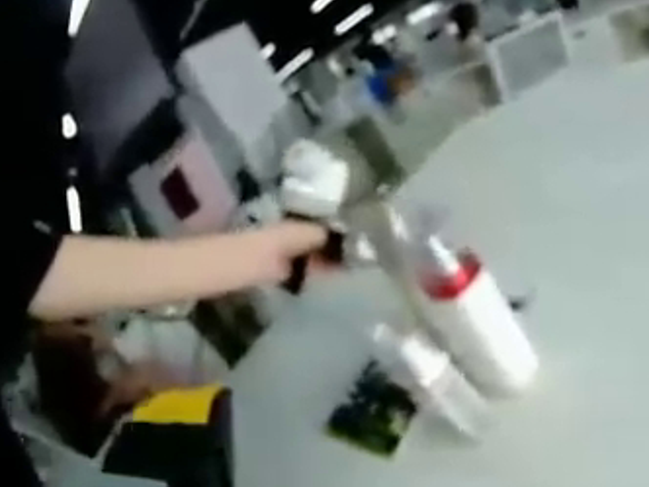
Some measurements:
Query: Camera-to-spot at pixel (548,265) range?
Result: 399 millimetres
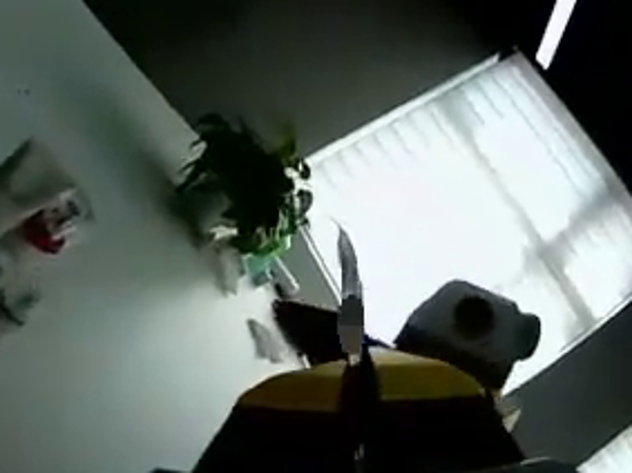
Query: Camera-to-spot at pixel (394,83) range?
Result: 2785 millimetres
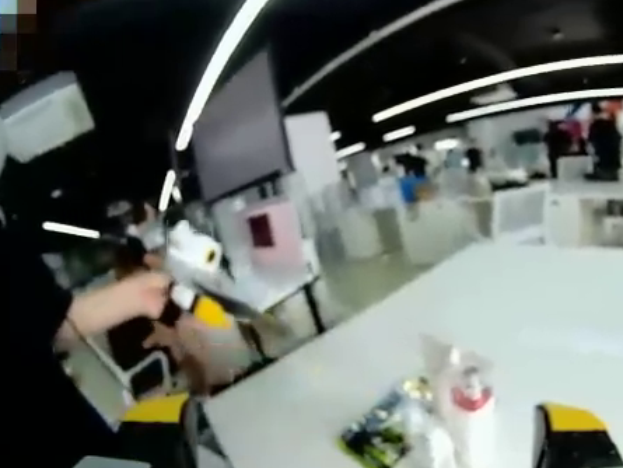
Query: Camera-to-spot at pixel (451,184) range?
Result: 3716 millimetres
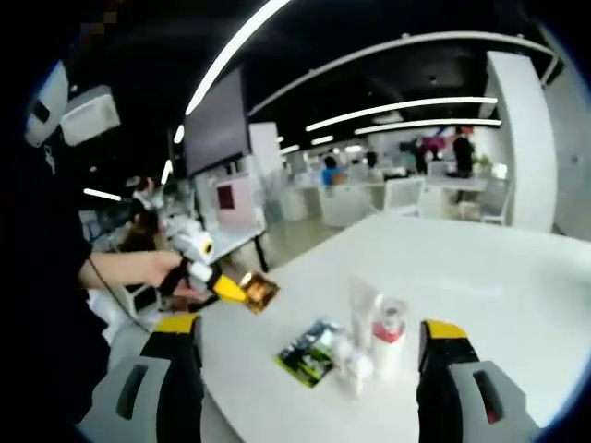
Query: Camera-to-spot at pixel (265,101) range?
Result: 3263 millimetres
